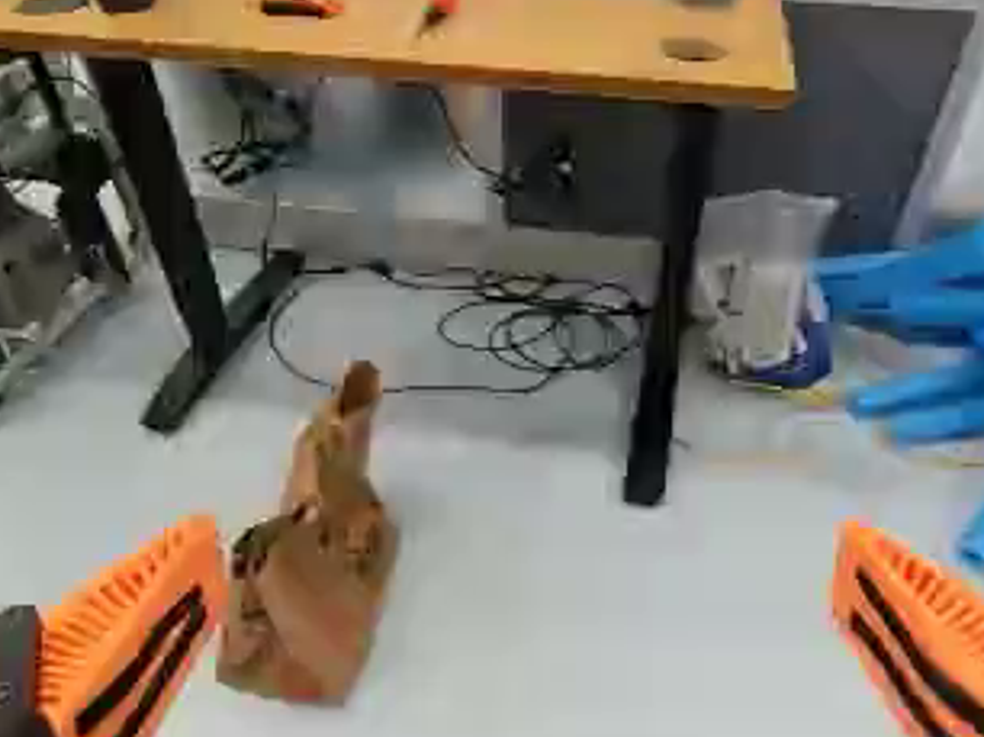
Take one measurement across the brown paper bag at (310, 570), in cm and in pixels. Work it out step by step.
Actual size ≈ 45.0 cm
Opposite edges: (277, 695), (365, 366)
Size in pixels = √((365 − 277)² + (695 − 366)²) = 341 px
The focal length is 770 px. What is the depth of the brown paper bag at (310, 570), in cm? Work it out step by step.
Distance from the camera = focal length × actual size ÷ size in pixels = 770 × 45.0 ÷ 341 = 101.6 cm
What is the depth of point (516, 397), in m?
1.480
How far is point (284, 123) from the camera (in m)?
1.338
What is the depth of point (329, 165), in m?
1.673
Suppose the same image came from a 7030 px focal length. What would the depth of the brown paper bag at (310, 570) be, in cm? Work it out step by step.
Distance from the camera = focal length × actual size ÷ size in pixels = 7030 × 45.0 ÷ 341 = 927.7 cm
